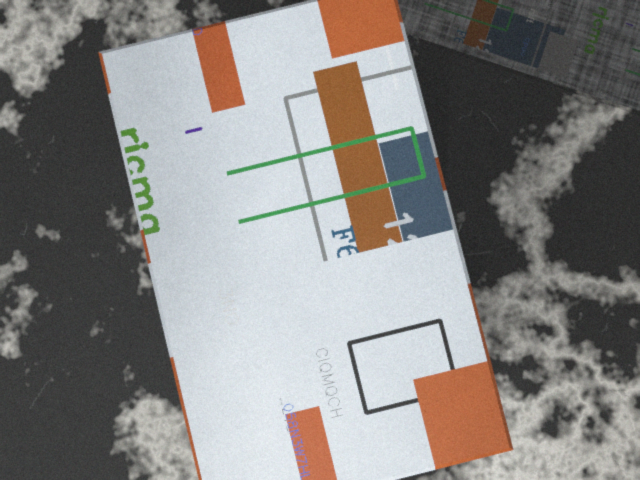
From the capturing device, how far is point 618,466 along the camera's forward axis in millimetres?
354

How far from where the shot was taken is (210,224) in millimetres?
212

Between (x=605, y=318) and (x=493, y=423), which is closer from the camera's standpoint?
(x=493, y=423)

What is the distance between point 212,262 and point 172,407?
0.16 m

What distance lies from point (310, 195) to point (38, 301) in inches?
7.01

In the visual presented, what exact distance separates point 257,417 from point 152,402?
0.511 feet

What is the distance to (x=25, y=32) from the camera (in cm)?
36.7

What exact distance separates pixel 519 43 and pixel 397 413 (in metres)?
1.08

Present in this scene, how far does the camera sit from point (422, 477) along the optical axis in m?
0.35

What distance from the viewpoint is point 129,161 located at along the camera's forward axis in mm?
213

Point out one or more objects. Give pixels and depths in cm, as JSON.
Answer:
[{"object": "box", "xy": [304, 247], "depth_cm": 21.1}]

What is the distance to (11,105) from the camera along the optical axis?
36.5 cm

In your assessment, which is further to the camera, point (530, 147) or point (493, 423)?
point (530, 147)

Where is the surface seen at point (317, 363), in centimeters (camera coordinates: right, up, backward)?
(-0.1, -2.5, -20.9)

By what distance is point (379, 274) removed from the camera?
211mm

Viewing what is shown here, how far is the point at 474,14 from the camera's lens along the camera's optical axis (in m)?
1.24

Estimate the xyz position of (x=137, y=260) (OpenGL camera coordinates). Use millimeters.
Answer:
(-63, -7, -360)

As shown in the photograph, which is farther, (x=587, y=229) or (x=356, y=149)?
(x=587, y=229)
